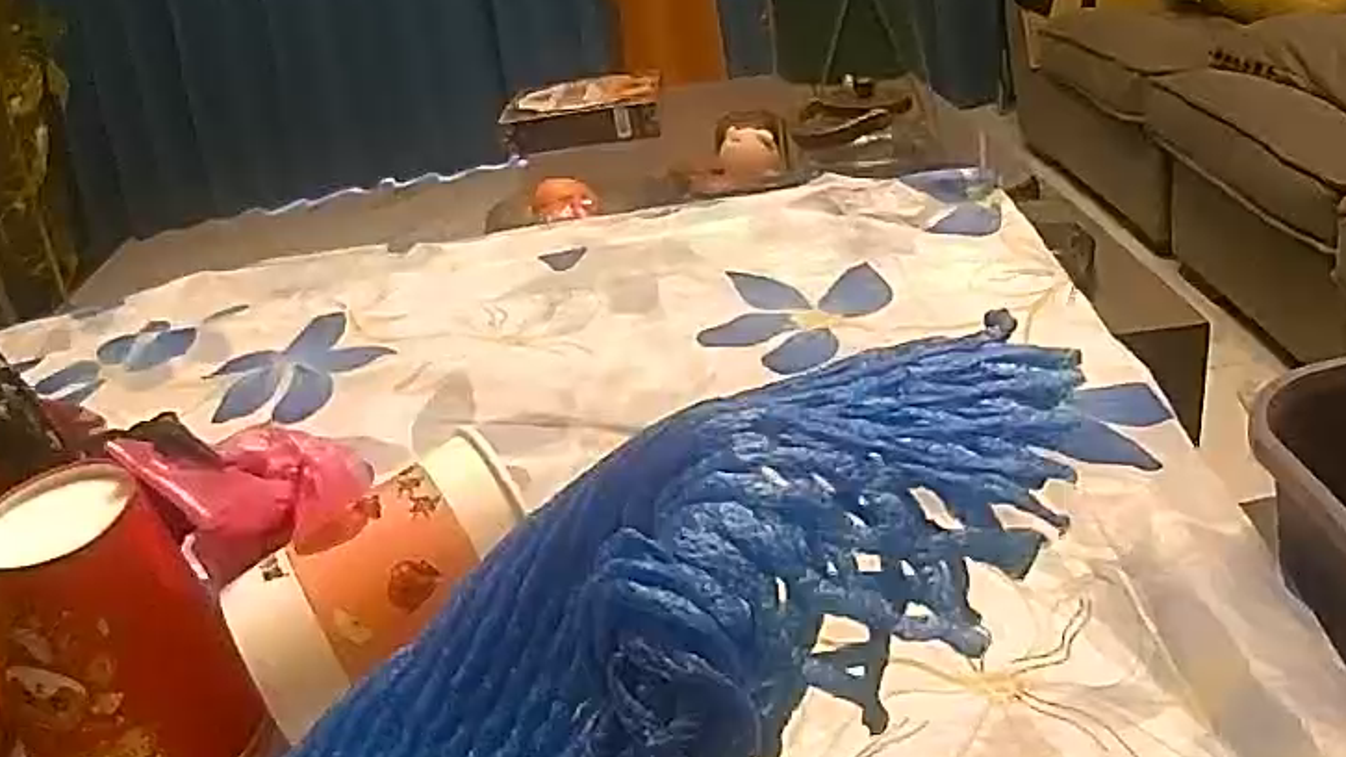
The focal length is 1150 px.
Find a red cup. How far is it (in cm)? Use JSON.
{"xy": [126, 700], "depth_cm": 26.1}
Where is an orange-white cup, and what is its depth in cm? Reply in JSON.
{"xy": [364, 581], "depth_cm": 26.7}
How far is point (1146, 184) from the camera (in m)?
1.95
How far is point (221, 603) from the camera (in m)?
0.27
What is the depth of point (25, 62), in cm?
204.2
